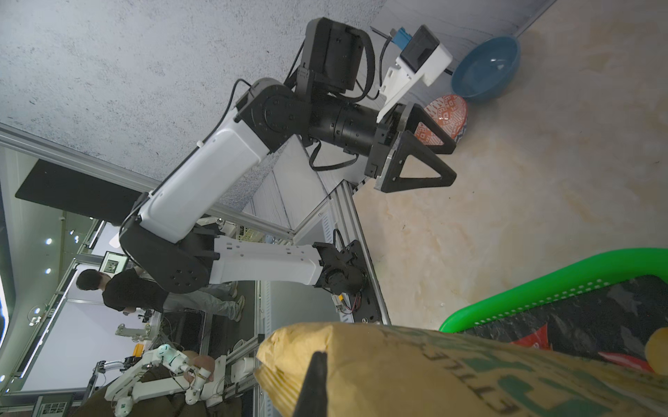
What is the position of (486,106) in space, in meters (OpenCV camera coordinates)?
(0.306, -0.210, 0.455)

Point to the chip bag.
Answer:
(433, 371)

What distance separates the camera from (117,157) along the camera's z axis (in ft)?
1.81

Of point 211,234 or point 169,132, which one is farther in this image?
point 169,132

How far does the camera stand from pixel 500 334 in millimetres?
262

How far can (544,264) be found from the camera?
12.86 inches

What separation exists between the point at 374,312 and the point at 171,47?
62.7 centimetres

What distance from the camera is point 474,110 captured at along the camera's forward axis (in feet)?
1.55

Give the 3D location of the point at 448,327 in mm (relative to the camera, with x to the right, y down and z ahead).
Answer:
(156, 130, 308)

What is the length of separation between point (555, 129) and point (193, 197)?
537 mm

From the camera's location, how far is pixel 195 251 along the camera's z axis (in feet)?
1.07

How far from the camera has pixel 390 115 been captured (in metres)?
0.26

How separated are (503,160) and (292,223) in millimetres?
637

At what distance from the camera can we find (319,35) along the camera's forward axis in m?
0.25

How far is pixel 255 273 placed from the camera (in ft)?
1.27

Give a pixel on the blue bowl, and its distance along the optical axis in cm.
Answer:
[484,68], 46.0 cm

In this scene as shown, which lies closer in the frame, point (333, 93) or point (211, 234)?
point (333, 93)

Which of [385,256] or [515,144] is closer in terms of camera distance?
[515,144]

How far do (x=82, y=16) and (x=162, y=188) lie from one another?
0.36 m
